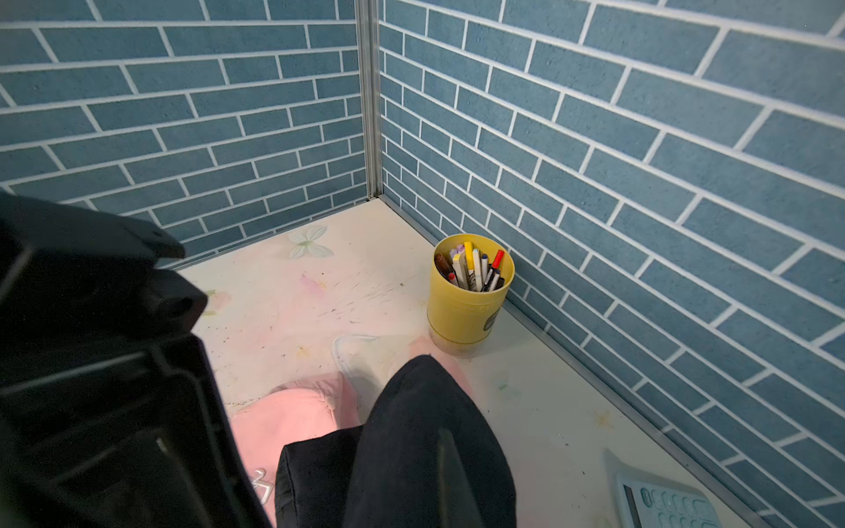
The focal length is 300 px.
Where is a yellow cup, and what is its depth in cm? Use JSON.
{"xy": [462, 310], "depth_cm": 41.0}
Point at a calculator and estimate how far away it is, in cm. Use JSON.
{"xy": [652, 504], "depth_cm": 36.0}
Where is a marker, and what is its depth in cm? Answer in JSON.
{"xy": [476, 255], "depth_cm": 45.3}
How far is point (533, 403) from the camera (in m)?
0.457
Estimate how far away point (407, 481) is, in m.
0.080
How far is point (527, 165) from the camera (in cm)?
45.9
